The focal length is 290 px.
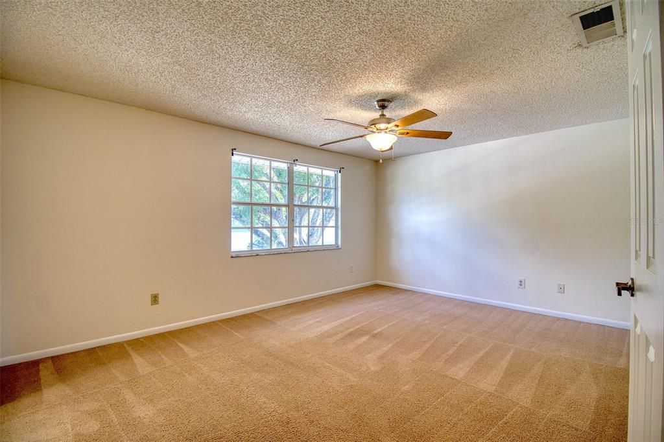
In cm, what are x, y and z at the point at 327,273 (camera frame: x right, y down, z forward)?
(-7, 87, 491)

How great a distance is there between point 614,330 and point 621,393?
1.64 m

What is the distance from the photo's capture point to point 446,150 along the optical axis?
4.78 metres

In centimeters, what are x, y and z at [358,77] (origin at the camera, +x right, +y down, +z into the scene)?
(21, -116, 239)

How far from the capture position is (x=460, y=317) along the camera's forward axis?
12.3ft

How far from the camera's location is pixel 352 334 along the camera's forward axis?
3.18 metres

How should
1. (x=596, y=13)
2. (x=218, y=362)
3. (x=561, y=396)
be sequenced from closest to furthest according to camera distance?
(x=596, y=13)
(x=561, y=396)
(x=218, y=362)

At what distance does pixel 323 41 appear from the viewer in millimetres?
1917

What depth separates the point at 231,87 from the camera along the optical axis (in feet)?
8.47

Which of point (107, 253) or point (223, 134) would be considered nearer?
point (107, 253)

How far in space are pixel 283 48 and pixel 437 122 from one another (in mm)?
2187

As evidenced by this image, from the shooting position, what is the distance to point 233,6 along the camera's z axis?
1.62m

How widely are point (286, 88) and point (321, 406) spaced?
98.6 inches

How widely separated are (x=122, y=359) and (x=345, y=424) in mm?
2083

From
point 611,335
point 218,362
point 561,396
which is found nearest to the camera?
point 561,396

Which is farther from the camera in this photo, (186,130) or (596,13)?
(186,130)

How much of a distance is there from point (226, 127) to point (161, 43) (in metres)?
1.82

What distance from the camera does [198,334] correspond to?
3160 mm

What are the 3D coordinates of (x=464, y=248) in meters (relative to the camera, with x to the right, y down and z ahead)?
(2.06, 0.43, 4.59)

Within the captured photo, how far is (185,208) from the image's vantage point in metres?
3.42

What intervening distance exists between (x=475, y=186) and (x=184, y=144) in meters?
4.05

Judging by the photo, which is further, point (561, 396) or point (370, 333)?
point (370, 333)

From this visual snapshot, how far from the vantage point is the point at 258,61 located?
85.2 inches
